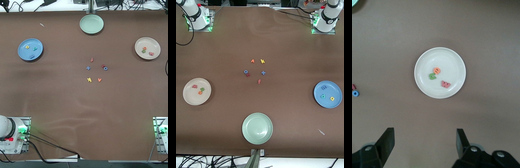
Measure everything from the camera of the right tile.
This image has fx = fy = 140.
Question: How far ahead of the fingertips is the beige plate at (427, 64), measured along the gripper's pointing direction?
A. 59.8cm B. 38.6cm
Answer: B

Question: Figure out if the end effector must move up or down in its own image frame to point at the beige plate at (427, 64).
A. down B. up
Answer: B

